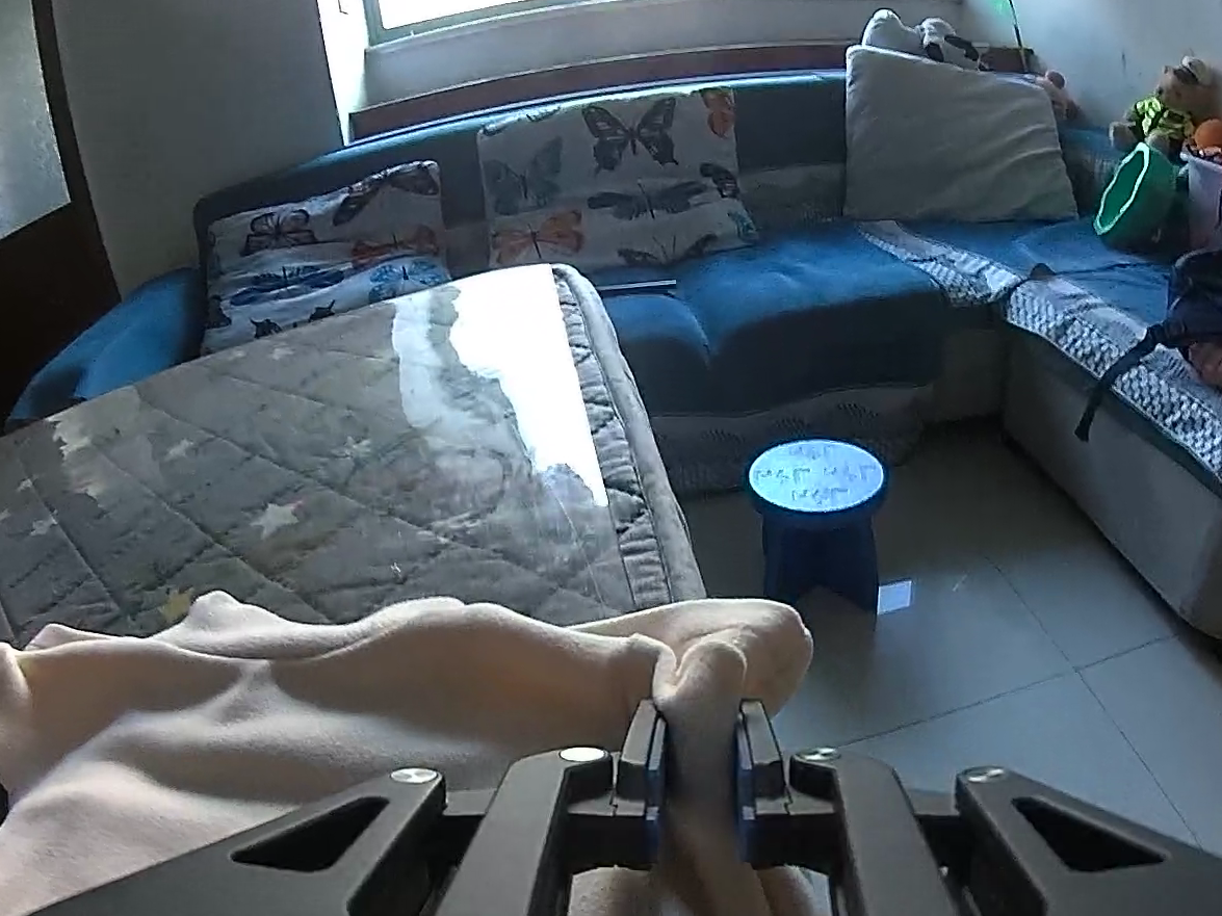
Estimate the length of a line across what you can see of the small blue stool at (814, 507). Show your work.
True size ~ 24.3 cm
Opposite edges: (809, 593), (819, 439)
Size in pixels = sqrt((819 - 809)**2 + (593 - 439)**2) = 154 px
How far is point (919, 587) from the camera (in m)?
1.228
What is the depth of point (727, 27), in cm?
225.2
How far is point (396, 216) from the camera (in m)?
1.636
